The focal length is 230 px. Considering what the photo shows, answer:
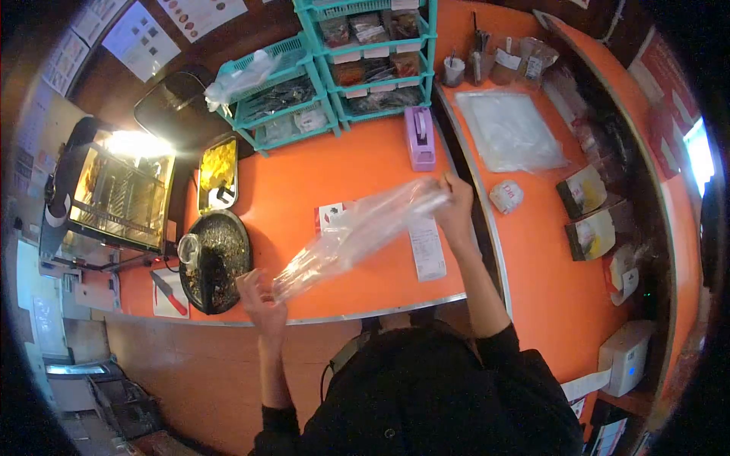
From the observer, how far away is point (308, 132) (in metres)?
0.707

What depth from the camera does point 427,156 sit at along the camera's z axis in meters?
0.602

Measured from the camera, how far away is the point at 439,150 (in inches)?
26.17

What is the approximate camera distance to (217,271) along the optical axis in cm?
65.1

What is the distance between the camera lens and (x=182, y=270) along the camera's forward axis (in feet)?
2.151

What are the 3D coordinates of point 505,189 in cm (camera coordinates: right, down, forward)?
(34.2, -10.5, 47.8)

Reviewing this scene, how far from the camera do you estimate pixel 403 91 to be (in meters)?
0.658

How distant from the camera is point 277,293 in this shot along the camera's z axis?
1.242 ft

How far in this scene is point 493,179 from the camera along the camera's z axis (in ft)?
1.713

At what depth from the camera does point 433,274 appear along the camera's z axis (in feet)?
1.921
